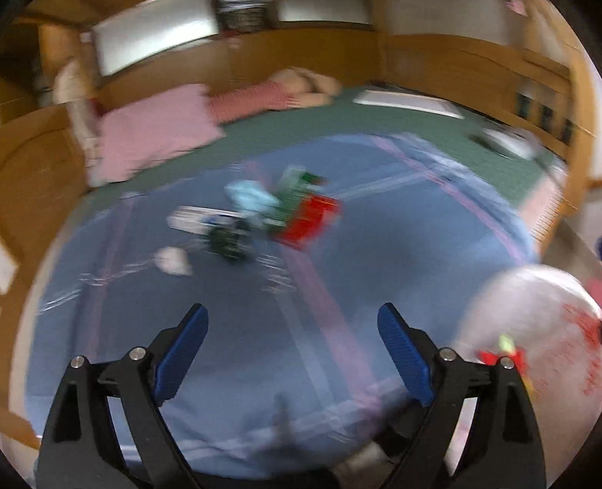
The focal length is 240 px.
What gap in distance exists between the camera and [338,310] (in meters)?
0.255

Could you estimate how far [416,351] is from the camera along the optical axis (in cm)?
7.7

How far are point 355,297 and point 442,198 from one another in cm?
27.1

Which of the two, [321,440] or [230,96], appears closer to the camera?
[321,440]

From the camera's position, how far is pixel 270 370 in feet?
0.696

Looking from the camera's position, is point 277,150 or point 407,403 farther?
point 277,150

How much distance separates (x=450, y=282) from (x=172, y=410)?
14.00 inches

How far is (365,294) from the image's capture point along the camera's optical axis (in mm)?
264

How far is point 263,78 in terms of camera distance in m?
1.153

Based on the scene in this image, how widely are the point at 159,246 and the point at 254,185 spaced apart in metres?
0.205

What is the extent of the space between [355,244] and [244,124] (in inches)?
31.55

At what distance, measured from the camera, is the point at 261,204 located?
1.183ft

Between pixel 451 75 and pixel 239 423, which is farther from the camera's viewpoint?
pixel 451 75

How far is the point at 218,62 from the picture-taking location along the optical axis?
0.986 m

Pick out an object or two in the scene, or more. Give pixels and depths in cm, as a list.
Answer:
- dark round wrapper [228, 239]: 29.9 cm
- pale blue crumpled wrapper [249, 196]: 36.1 cm
- white long box [197, 222]: 36.8 cm
- red flat packet [312, 221]: 33.7 cm
- blue plaid blanket [378, 264]: 29.2 cm
- small white crumpled paper ball [172, 260]: 29.8 cm

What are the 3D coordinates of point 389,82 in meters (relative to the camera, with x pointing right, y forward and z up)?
(0.674, 1.370, 1.207)

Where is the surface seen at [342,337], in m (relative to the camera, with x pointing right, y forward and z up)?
(0.044, 0.230, -0.097)

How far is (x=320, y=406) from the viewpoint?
0.186 metres
